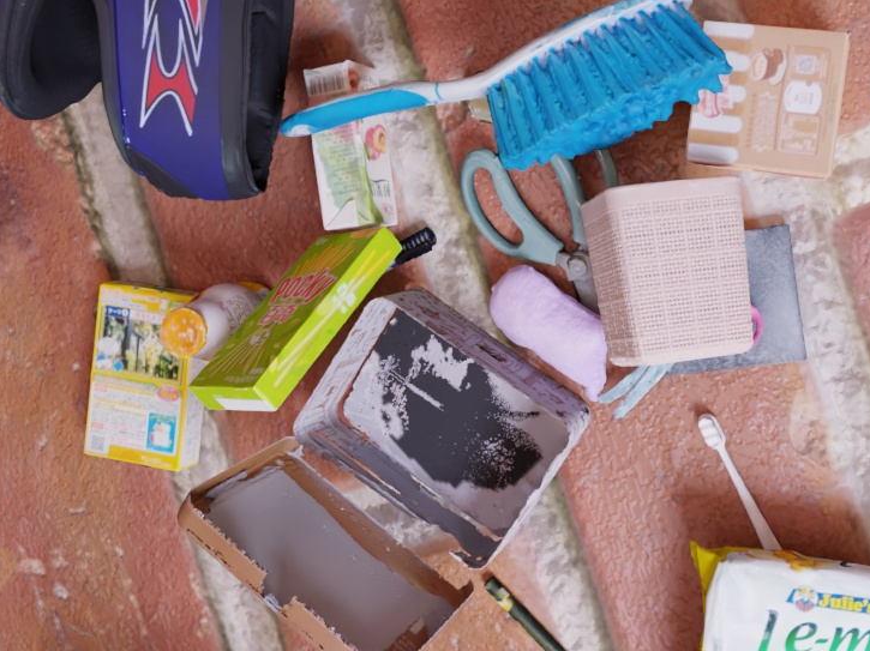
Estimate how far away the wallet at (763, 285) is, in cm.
78.0
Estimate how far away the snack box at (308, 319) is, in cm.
77.6
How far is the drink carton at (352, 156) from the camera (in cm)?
82.2
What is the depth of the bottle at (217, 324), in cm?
81.7
